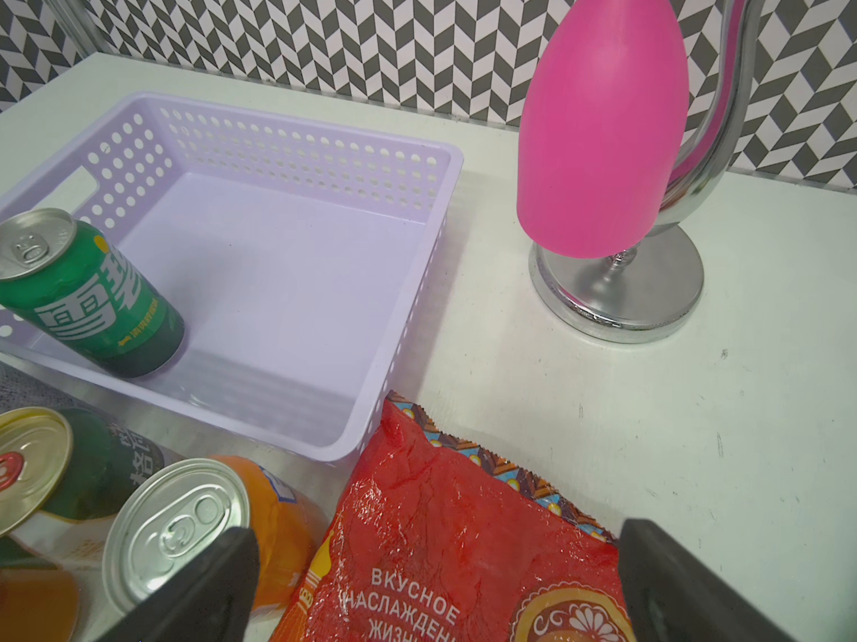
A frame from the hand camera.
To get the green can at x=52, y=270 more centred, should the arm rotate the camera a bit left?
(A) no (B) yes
B
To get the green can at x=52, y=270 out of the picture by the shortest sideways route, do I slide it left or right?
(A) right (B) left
B
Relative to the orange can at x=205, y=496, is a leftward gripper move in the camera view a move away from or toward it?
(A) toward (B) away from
A
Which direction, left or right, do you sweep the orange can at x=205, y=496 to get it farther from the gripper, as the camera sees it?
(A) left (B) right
A
